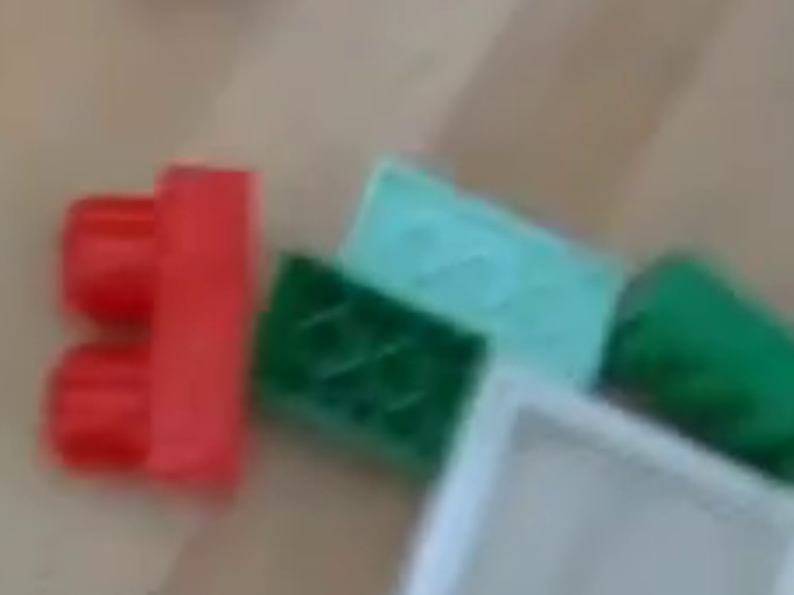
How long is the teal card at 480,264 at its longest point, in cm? 6.4 centimetres.
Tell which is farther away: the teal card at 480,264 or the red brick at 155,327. The teal card.
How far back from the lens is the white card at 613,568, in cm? 24.8 centimetres.
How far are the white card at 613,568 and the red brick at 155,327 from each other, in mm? 110 millimetres.
